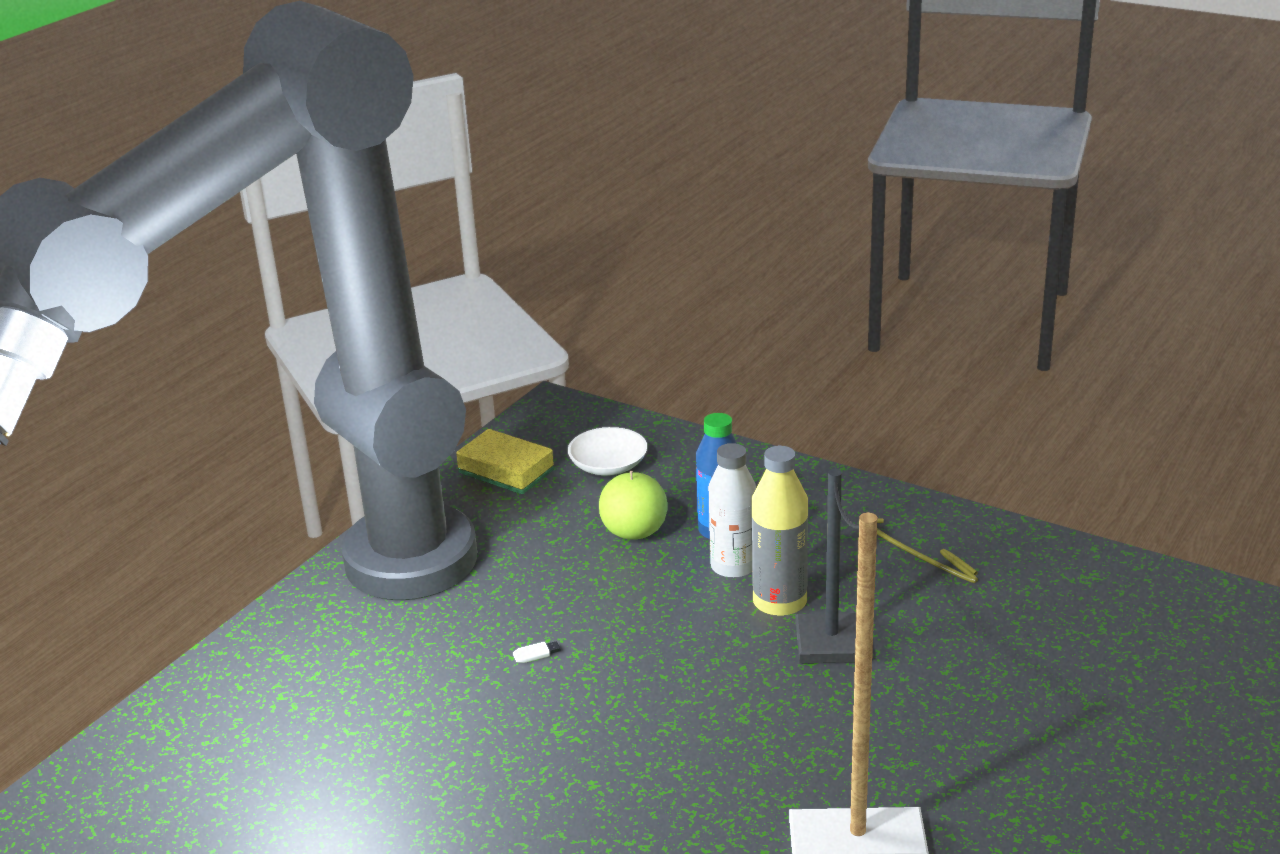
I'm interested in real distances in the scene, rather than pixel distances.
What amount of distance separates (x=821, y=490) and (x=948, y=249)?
2440 mm

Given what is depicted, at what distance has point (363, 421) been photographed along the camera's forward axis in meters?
1.623

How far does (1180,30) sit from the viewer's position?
558.5 centimetres

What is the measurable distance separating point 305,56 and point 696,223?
9.860 feet

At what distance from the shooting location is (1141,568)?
67.69 inches

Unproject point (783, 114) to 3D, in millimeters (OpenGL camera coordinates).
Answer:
(443, 965, -5065)

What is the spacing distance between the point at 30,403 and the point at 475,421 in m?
1.034

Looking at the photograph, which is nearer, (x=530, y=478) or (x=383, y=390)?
(x=383, y=390)

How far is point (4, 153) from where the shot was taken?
5.075 m

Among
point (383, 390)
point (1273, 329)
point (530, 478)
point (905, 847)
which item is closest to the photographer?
point (905, 847)

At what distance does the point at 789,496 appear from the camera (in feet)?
5.293

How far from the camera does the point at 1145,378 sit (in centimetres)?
358.0

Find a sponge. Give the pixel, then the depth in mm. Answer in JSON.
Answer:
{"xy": [505, 461], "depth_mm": 1901}

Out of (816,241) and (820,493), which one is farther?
(816,241)

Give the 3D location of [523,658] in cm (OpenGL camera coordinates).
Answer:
(-11.6, -23.0, -162.6)

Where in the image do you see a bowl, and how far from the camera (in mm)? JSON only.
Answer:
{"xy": [607, 450], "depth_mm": 1960}

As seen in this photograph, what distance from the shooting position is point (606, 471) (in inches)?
74.50

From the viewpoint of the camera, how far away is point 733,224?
4375 mm

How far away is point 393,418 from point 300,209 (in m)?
1.371
